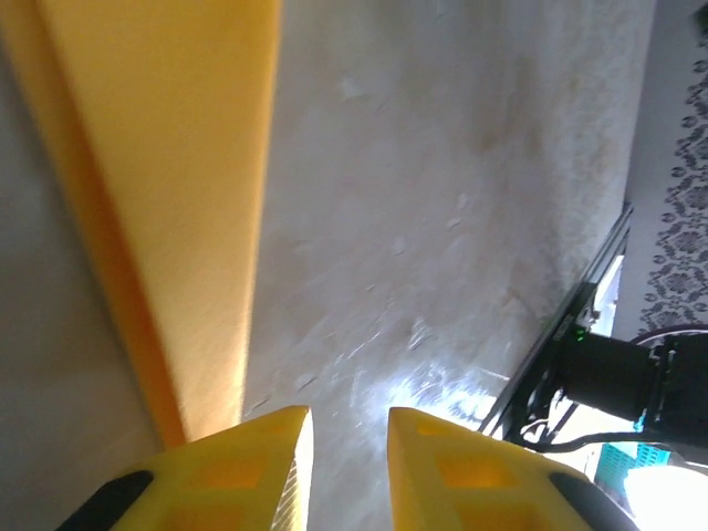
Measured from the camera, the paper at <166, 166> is 8.0 cm away.
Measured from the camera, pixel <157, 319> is 8.4 cm away.
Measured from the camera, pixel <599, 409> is 34.9 cm away.
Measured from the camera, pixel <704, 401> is 28.7 cm away.
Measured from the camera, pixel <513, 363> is 28.8 cm away.
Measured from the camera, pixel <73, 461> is 7.8 cm away.
